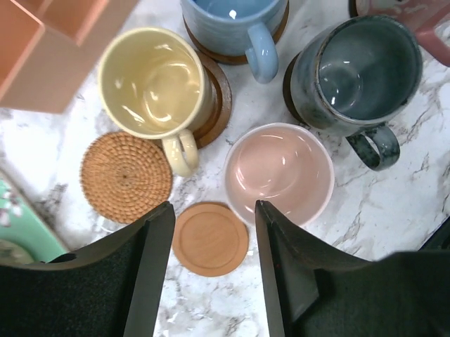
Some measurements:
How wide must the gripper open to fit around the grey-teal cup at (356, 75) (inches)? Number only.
3.7
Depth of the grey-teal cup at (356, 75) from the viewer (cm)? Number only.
27.8
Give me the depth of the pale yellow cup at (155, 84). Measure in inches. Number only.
11.4
